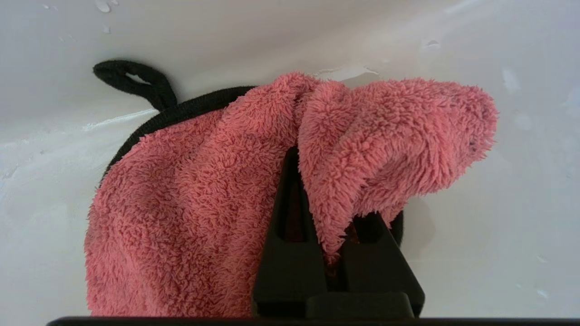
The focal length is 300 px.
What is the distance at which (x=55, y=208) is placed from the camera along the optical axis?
163 millimetres

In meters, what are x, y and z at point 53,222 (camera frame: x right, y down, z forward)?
(-0.132, 0.032, 0.163)

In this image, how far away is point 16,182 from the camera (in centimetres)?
16.2

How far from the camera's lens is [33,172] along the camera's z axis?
162 millimetres

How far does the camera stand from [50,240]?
0.164 meters

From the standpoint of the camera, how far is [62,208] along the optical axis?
0.163m

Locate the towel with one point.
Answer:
(204, 204)

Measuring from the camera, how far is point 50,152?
16.1 centimetres

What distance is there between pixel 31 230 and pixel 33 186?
25 mm

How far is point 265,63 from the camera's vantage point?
14.9 centimetres

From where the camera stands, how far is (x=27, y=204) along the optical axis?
163 mm

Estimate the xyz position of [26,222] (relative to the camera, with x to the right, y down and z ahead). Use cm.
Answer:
(-14.8, 3.1, 16.4)
